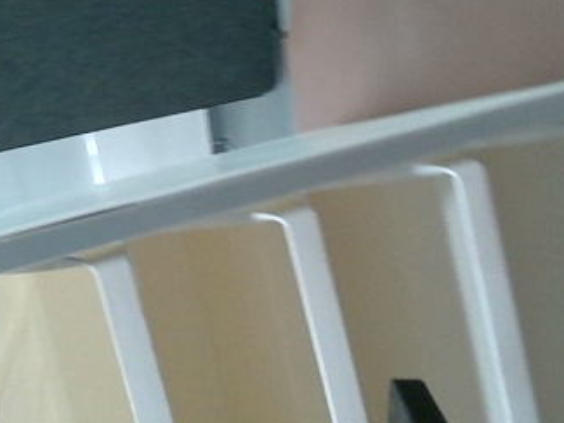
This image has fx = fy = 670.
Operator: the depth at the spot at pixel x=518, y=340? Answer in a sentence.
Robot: Along the camera's viewing axis, the spot at pixel x=518, y=340 is 10.5 in out.
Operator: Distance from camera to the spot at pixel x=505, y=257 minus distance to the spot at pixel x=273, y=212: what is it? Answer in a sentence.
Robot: The spot at pixel x=505, y=257 is farther from the camera than the spot at pixel x=273, y=212 by 1.5 in.
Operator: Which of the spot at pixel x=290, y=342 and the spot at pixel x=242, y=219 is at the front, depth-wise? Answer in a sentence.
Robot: Of the spot at pixel x=290, y=342 and the spot at pixel x=242, y=219, the one in front from the camera's view is the spot at pixel x=242, y=219.
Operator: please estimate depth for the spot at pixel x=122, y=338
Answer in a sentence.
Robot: From the lens, the spot at pixel x=122, y=338 is about 8.5 in away.
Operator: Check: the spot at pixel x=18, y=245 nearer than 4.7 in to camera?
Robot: No
